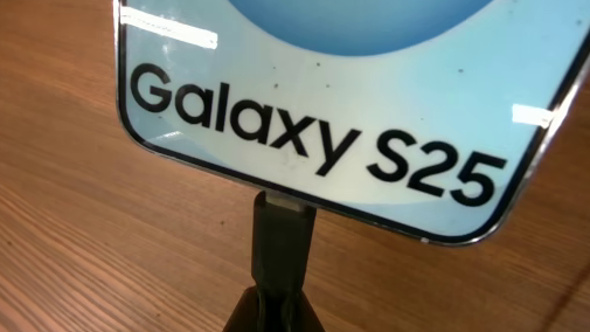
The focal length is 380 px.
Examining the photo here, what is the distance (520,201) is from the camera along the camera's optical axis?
0.274 m

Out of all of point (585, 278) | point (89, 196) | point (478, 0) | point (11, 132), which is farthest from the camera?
point (11, 132)

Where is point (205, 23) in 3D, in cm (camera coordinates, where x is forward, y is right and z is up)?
(6.1, -1.5, 2.3)

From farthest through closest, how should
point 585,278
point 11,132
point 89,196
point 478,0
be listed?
point 11,132
point 89,196
point 585,278
point 478,0

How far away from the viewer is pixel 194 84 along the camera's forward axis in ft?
0.213

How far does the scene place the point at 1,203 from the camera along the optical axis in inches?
15.89

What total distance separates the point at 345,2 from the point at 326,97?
14 millimetres

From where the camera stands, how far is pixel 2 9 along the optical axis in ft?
1.530

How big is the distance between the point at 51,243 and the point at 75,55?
21.0cm

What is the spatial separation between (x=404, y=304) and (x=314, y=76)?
0.856 feet

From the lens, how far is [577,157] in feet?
0.887

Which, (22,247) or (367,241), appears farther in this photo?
(22,247)

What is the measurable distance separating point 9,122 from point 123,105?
0.465m

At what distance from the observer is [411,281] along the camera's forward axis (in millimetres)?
283

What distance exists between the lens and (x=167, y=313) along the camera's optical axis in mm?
328

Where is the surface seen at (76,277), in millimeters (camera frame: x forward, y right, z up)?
(360, -215, -110)

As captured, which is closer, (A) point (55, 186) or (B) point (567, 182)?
(B) point (567, 182)

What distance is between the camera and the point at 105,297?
347 mm

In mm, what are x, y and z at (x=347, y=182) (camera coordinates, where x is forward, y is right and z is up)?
(66, 9, -3)

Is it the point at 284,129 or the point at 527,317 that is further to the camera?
the point at 527,317

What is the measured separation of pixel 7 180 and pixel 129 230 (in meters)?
0.181

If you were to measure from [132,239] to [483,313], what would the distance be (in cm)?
29.8

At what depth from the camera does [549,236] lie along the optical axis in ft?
0.872
